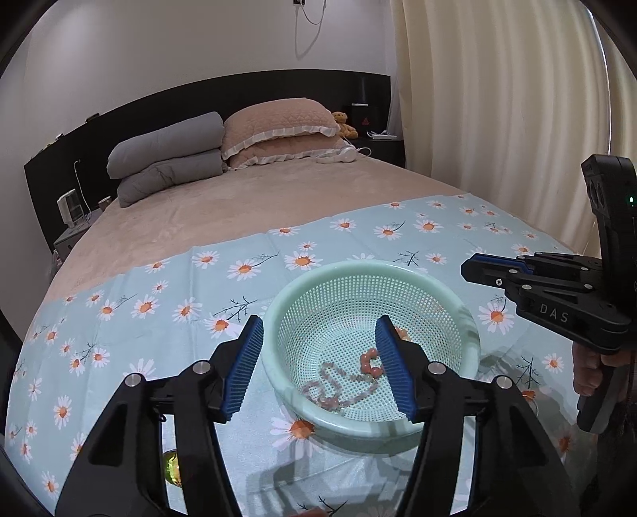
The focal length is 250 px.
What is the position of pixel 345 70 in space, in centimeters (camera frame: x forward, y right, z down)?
(144.4, 21.4, -143.1)

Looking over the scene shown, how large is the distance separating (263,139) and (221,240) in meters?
0.854

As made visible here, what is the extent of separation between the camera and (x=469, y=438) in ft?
0.534

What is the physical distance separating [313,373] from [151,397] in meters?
0.209

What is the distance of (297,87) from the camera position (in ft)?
4.497

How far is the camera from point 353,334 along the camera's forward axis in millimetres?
295

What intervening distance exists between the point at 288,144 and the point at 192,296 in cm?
109.6

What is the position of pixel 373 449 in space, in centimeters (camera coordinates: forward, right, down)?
(17.5, 5.3, 17.9)

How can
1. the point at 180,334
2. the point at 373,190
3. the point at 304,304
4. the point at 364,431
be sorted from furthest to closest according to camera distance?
1. the point at 373,190
2. the point at 180,334
3. the point at 304,304
4. the point at 364,431

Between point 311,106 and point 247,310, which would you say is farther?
point 311,106

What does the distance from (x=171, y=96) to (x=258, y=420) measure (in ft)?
5.505

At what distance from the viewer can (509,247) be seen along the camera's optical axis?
0.418m

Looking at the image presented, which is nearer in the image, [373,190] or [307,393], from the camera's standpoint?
[307,393]

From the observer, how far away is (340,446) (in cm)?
18.0

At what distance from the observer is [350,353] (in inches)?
10.69

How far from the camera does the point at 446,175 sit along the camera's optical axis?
132.9cm

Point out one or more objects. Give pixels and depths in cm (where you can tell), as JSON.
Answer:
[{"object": "bed", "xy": [239, 207], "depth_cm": 68.6}, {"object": "curtain", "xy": [498, 100], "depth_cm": 76.6}, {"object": "pinkish bead necklace", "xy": [335, 388]}, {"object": "folded grey duvet", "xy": [167, 159], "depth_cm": 95.8}, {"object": "pale green perforated basket", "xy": [470, 318], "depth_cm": 20.8}, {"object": "orange bead bracelet", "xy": [370, 363]}]

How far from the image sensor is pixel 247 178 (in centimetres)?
97.6
